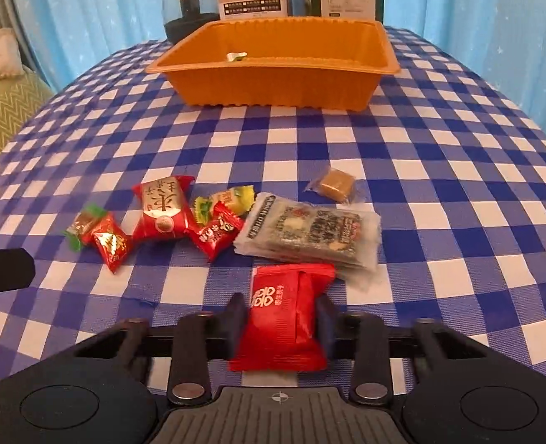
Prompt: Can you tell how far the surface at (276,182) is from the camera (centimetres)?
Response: 25.0 centimetres

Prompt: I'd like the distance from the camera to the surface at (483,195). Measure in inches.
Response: 8.7 inches

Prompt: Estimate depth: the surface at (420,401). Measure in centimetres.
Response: 4.9 centimetres

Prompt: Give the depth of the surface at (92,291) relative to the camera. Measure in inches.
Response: 7.4 inches

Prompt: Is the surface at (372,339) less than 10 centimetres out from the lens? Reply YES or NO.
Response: YES

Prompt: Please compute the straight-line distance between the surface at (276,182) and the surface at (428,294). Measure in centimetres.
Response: 14.4 centimetres

